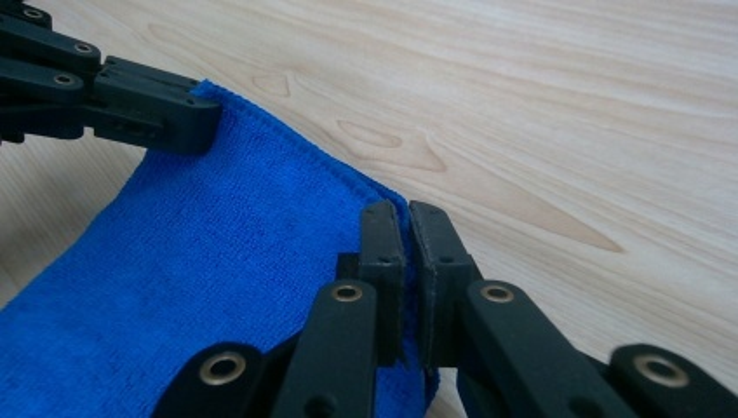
Query: Give me the range from the camera to the spot at pixel 634,310. Roughly is fine. Write numbers in words.
Result: Twelve centimetres
Query: Which is at a greater distance from the camera, the spot at pixel 477,343 or the spot at pixel 248,145?
Result: The spot at pixel 248,145
Query: Straight-line distance, the spot at pixel 248,145 to the spot at pixel 716,370? Roughly is fine. Write numbers in words.
Result: Seventeen centimetres
